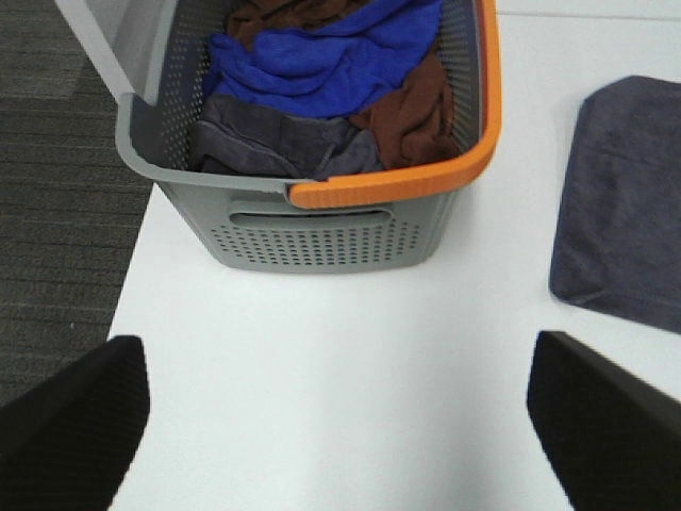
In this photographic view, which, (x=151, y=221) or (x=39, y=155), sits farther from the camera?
(x=39, y=155)

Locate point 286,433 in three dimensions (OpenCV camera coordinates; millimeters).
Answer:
(-44, 171, 447)

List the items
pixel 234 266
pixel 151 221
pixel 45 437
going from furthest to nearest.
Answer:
pixel 151 221, pixel 234 266, pixel 45 437

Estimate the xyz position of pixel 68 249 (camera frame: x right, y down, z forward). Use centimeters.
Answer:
(-67.8, 4.4, 133.1)

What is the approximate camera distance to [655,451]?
79 millimetres

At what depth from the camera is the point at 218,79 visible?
548 millimetres

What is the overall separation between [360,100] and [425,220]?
0.194 meters

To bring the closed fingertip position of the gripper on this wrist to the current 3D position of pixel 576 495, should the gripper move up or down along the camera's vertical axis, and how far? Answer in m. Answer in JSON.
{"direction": "down", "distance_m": 0.020}

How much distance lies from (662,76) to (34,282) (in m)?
1.344

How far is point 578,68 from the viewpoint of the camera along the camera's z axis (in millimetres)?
617

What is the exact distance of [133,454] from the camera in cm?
11.3

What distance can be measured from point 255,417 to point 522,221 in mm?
317

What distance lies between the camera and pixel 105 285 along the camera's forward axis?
128.6cm

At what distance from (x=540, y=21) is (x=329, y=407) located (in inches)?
20.58

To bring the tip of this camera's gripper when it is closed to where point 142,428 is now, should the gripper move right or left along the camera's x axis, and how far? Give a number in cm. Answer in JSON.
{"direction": "left", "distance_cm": 4.3}

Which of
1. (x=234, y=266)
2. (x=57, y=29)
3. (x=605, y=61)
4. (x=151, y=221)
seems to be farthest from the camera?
(x=57, y=29)

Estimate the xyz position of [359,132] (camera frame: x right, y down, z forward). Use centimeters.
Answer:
(2.1, -10.3, 54.1)

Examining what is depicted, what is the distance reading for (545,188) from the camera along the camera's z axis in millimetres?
546

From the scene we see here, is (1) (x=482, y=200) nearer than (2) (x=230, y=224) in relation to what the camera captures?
No

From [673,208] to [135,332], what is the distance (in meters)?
0.537

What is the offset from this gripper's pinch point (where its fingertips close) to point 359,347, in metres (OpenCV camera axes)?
(0.019, 0.073, 0.357)

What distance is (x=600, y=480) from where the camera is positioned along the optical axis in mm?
95

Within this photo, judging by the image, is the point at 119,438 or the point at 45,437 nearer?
the point at 45,437

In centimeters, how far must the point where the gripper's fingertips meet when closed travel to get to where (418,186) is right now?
23.2

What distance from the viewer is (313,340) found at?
482mm

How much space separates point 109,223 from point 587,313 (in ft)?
3.939

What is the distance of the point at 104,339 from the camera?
1.225m
